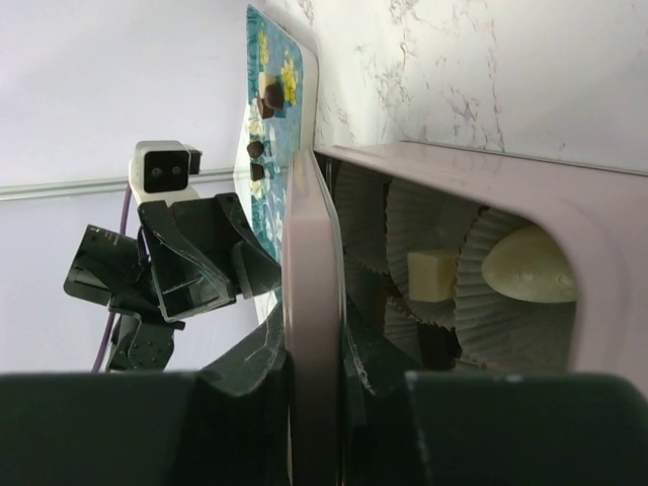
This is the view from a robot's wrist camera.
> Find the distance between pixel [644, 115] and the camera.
4.5 inches
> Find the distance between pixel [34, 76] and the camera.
23.2 inches
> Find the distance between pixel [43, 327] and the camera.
36.5 inches
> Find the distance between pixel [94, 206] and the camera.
39.8 inches
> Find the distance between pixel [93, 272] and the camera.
14.5 inches
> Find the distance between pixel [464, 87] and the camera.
7.2 inches
